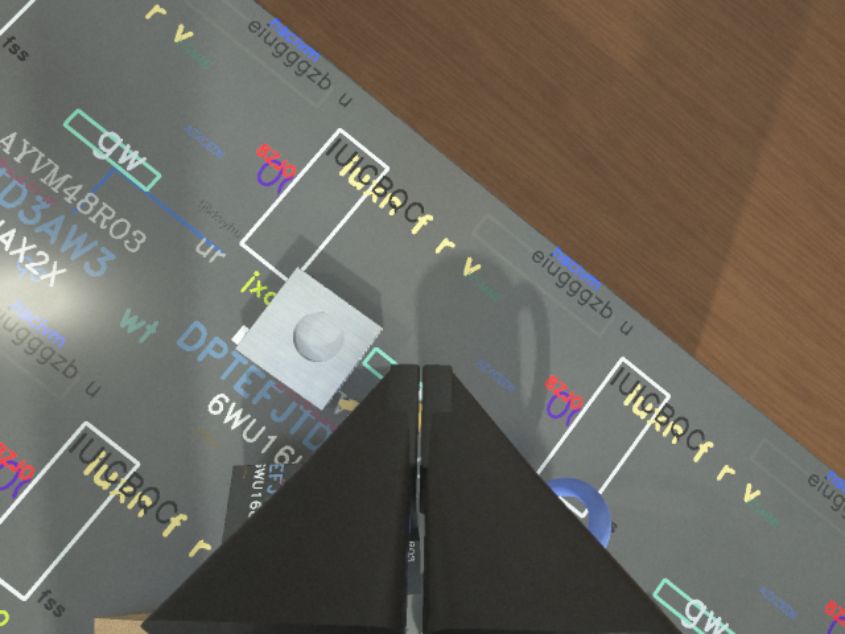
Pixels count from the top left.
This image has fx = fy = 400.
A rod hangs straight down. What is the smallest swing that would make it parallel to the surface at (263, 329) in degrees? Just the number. 90
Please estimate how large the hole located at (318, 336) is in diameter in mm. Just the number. 32
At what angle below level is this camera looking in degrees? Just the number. 85
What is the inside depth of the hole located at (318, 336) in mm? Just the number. 7
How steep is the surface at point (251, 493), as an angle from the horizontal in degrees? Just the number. 23
